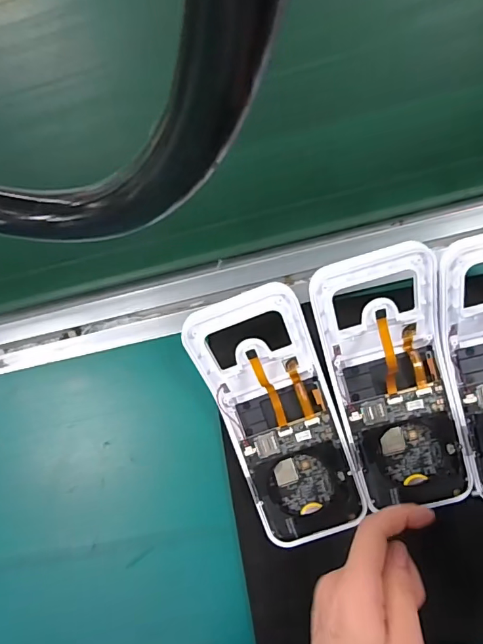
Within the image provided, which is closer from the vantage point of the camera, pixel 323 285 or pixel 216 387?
pixel 323 285

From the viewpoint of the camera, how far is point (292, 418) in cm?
31.2

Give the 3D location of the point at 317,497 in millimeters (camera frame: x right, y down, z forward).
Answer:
(54, 126, 292)

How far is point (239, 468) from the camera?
0.308 metres

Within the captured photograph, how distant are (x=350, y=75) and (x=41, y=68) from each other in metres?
0.449

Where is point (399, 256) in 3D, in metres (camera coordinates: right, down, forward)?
(0.095, -0.034, 0.276)

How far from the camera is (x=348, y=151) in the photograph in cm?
37.8

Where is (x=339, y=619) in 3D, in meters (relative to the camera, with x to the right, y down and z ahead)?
(0.054, 0.164, 0.214)

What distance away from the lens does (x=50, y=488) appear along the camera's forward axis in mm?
1025

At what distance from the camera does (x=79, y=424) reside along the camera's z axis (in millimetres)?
1029

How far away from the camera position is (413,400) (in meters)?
0.293

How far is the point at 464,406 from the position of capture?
288mm

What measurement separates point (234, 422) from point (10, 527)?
87.9cm

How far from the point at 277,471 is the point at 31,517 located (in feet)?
3.008

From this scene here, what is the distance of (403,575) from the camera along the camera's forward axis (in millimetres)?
228

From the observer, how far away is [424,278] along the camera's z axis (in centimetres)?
28.1

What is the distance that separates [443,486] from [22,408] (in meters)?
0.874

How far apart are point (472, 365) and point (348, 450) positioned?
0.337 ft

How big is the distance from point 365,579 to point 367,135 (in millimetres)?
318
